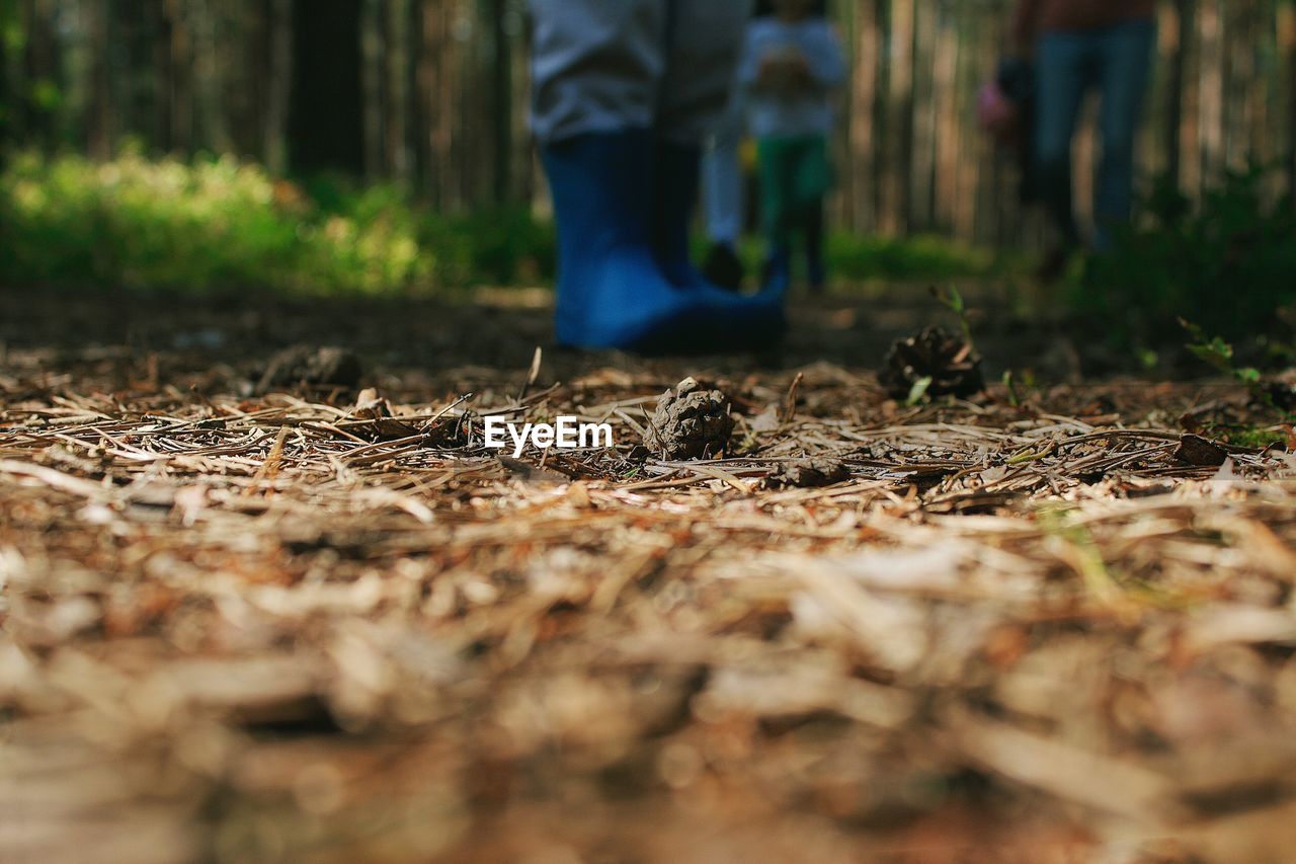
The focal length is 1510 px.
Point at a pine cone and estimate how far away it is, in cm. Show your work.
Location: (932, 365)
Edge pixels: (884, 365), (980, 368)
Span in pixels = sqrt((980 - 884)**2 + (368 - 365)**2) = 96 px
True span ~ 6.5 cm
Distance from the camera = focal length * true span / span in pixels = 1510 * 6.5 / 96 = 102.2 cm
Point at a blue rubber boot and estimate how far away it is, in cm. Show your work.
Location: (629, 262)
Edge pixels: (546, 148), (704, 350)
Span in pixels = sqrt((704 - 546)**2 + (350 - 148)**2) = 256 px
True span ~ 21.9 cm
Distance from the camera = focal length * true span / span in pixels = 1510 * 21.9 / 256 = 129.2 cm
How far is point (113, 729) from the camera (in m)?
0.629
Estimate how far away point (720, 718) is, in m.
0.640
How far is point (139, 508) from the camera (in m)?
0.768
